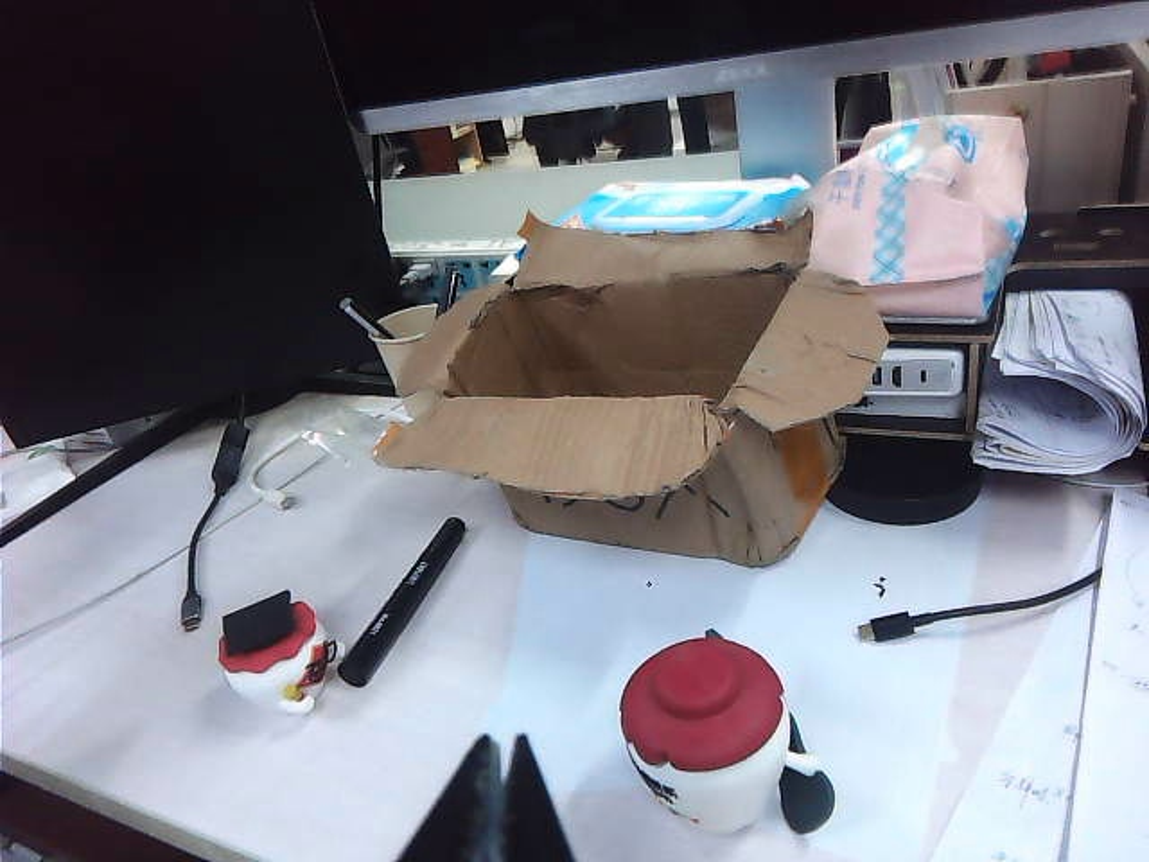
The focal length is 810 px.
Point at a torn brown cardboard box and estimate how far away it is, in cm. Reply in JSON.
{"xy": [704, 422], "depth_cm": 38.6}
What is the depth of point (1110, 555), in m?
0.44
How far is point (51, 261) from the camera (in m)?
0.65
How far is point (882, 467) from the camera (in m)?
0.52
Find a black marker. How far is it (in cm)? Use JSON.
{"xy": [392, 618], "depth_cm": 48.2}
